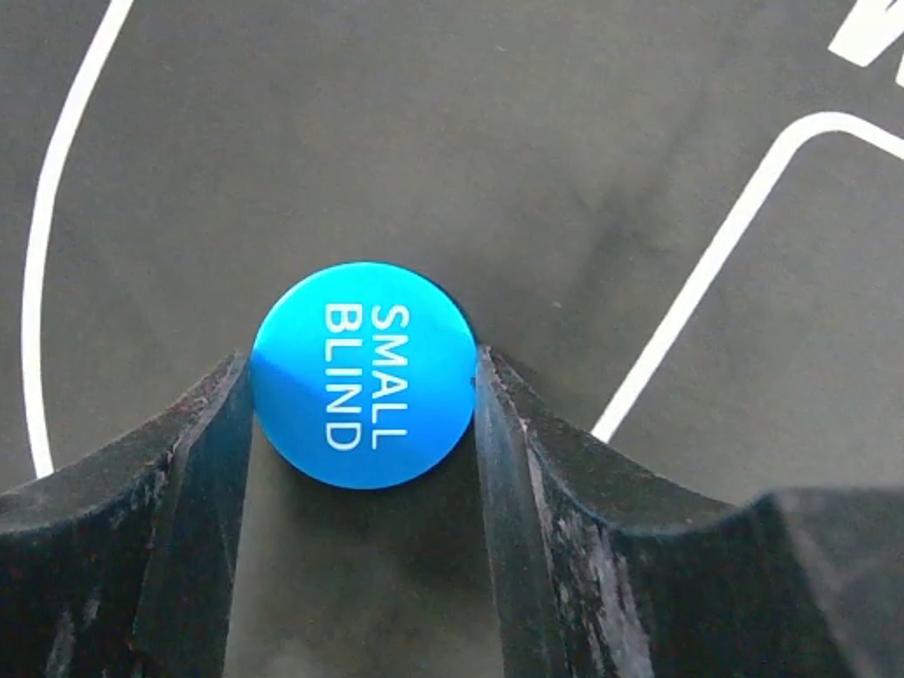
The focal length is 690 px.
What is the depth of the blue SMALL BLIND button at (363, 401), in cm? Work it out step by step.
Real span: about 4.8 cm
Edges: (363, 262), (363, 490)
Span in pixels = 490 - 262 = 228 px
Distance from the camera = focal length * real span / span in pixels = 690 * 4.8 / 228 = 14.5 cm
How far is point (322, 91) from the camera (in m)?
0.158
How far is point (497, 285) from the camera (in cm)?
15.2
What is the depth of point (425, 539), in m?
0.157
